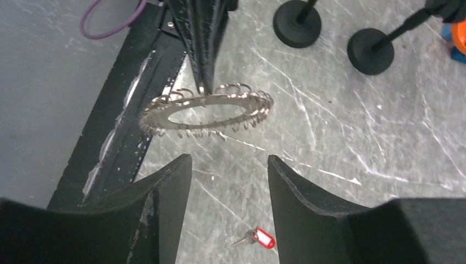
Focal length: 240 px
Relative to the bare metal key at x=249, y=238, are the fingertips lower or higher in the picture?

higher

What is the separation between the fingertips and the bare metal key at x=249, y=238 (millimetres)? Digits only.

354

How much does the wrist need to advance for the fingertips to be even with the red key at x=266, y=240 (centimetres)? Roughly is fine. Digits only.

5

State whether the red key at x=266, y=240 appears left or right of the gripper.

right

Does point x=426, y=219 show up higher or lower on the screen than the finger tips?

lower

